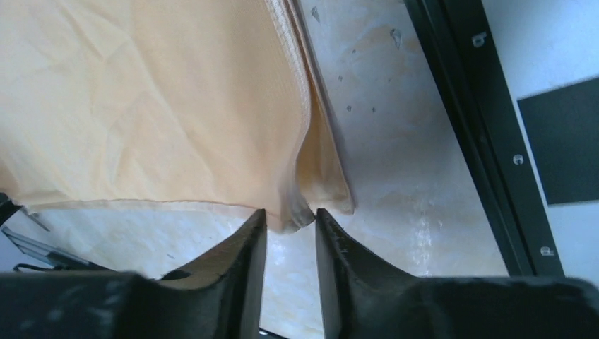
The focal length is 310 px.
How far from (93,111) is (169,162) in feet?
0.226

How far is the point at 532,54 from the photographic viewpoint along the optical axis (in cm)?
7.1

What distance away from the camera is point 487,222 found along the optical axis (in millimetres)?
123

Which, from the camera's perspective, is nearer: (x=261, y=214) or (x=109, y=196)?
(x=261, y=214)

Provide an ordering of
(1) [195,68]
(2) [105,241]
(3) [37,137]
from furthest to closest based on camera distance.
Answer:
1. (2) [105,241]
2. (3) [37,137]
3. (1) [195,68]

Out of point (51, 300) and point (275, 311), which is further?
point (275, 311)

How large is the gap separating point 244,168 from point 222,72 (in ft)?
0.178

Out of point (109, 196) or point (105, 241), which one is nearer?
point (109, 196)

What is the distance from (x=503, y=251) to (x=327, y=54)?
9.4cm

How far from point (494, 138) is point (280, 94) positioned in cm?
8.3

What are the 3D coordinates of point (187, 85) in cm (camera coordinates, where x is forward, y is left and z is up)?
(15.6, 5.7, 4.4)

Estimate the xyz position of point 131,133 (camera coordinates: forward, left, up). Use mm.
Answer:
(206, 114, 26)

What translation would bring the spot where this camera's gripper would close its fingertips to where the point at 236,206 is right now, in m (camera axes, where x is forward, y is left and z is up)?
(0.047, 0.037, -0.002)

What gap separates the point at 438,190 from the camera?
125 mm

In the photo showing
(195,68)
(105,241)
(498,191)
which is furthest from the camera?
(105,241)

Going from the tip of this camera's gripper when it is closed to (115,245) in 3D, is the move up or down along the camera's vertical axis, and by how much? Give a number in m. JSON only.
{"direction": "down", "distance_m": 0.067}

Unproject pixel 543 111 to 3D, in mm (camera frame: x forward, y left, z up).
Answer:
(76, -61, 15)

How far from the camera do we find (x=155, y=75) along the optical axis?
6.39 inches

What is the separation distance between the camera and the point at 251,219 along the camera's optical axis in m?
0.123

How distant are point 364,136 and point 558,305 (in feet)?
0.326

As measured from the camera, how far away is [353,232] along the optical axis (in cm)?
16.2

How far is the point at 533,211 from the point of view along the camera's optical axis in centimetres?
9.2

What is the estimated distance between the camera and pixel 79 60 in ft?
0.611

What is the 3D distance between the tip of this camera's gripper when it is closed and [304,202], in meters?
0.012

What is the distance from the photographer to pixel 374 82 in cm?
11.2

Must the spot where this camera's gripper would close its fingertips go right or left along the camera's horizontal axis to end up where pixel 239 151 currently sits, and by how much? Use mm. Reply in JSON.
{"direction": "left", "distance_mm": 28}
